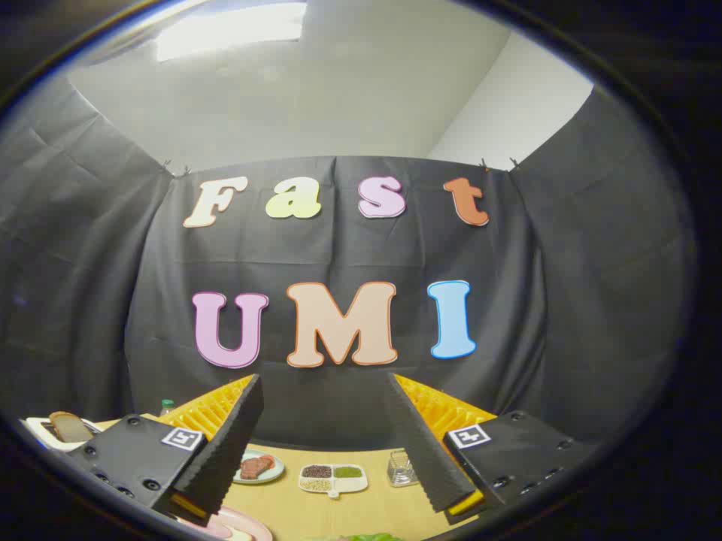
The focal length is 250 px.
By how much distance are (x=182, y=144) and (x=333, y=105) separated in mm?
1450

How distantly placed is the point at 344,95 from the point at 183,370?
230.0 centimetres

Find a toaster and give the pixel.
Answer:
(40, 430)

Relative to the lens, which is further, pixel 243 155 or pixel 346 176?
pixel 243 155

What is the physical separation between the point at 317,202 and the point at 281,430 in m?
0.980

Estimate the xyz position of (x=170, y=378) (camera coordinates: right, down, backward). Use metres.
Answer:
(-0.683, 0.454, -0.613)

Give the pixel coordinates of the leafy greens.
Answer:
(374, 539)

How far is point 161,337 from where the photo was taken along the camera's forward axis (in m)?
0.668

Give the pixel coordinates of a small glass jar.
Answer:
(401,469)

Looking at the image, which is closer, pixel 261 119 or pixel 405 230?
pixel 405 230

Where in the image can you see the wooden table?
[369,507]

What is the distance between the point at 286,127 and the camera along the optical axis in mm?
1762

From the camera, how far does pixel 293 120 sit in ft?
5.607

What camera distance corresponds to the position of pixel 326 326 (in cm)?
74.3

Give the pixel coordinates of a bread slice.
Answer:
(71, 426)

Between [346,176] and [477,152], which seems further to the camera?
[477,152]

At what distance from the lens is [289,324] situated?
2.430 ft

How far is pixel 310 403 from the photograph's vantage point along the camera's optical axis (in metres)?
0.650

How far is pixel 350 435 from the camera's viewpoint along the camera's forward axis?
0.616m

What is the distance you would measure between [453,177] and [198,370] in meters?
1.443

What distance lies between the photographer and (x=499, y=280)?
2.780 feet

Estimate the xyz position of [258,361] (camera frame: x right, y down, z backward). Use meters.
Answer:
(-0.321, 0.336, -0.687)
